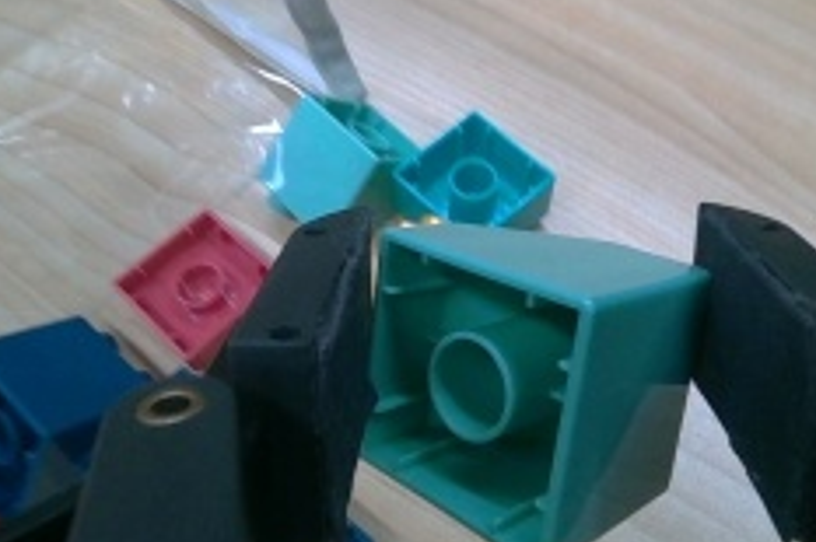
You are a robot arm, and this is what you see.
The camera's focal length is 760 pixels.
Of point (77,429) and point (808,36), point (808,36) is lower.
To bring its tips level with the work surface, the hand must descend 92 mm.
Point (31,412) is 30 mm above the work surface.
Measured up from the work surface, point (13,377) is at 29 mm.
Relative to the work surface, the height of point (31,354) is 24 mm.
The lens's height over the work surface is 192 mm.
